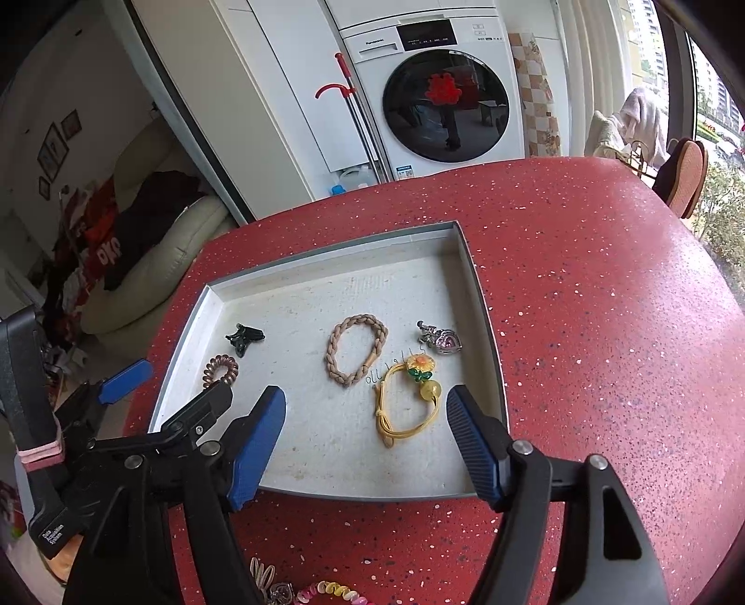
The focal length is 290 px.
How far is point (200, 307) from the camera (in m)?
0.29
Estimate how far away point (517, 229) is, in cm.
25.1
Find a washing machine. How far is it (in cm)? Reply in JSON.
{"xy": [438, 80], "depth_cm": 75.0}
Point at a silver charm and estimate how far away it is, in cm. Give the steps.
Pixel: (443, 341)
Edge pixels: (421, 334), (461, 346)
Span in pixels = √((461 − 421)² + (346 − 334)²) = 42 px
Actual span ≈ 3.0 cm
Depth = focal length × actual span ÷ span in pixels = 290 × 3.0 ÷ 42 = 20.7 cm
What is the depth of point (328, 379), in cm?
21.4
